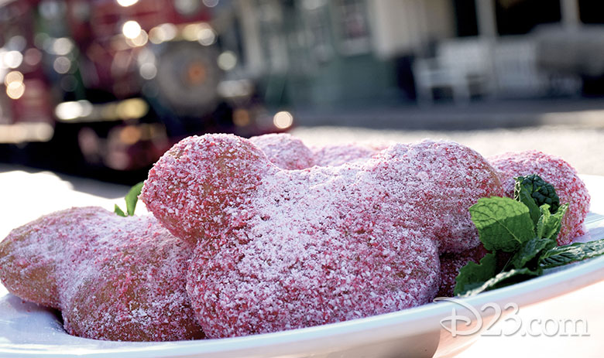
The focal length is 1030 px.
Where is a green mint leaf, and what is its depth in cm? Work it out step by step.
Pixel: (504, 280)
Endpoints: (461, 294), (540, 268)
Size in the image = √((540 − 461)² + (294 − 268)²) = 83 px
True size ≈ 2.2 cm
Distance from the camera = focal length × true size ÷ size in the image = 1030 × 2.2 ÷ 83 = 27.3 cm
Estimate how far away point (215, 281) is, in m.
0.29
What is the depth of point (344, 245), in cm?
28.8
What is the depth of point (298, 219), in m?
0.29
